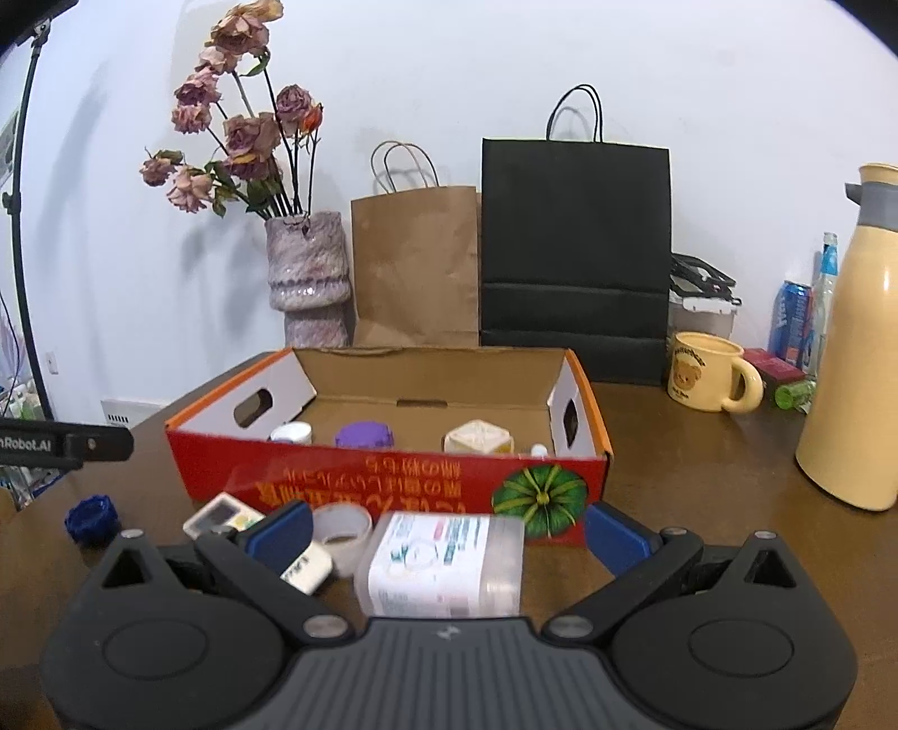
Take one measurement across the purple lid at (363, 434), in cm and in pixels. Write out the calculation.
Real span: about 5.3 cm
Opposite edges: (336, 434), (392, 434)
Span in pixels = 392 - 336 = 56 px
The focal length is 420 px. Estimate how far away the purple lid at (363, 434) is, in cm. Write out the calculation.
Distance = focal length * real span / span in pixels = 420 * 5.3 / 56 = 39.8 cm
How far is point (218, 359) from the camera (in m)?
0.81
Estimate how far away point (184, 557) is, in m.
0.07
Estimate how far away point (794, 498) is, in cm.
27.1
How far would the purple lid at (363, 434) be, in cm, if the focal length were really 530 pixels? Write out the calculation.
Distance = focal length * real span / span in pixels = 530 * 5.3 / 56 = 50.2 cm
